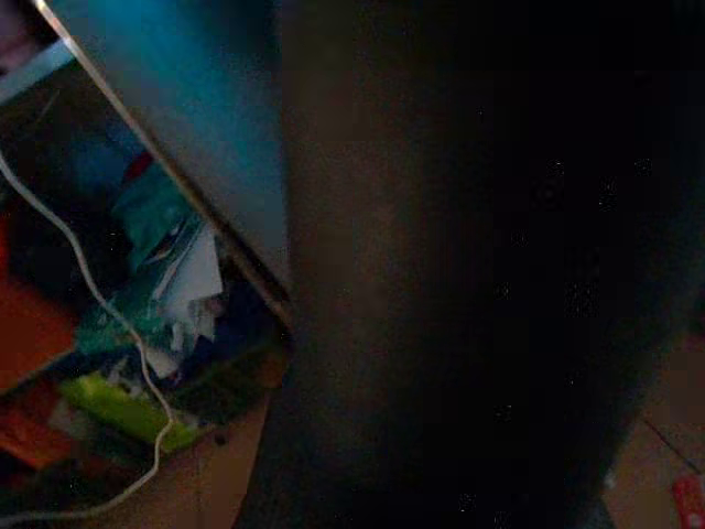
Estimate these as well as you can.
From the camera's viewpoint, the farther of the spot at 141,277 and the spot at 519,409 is the spot at 141,277.
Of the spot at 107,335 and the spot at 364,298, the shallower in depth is the spot at 364,298.
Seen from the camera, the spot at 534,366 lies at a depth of 2 in.
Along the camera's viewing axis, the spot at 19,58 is 20 in out.
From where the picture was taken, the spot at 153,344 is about 27 in away.
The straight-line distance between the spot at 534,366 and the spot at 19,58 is 25 in.
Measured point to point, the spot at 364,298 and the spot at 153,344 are 28 in apart.
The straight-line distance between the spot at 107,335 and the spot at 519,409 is 29 in.
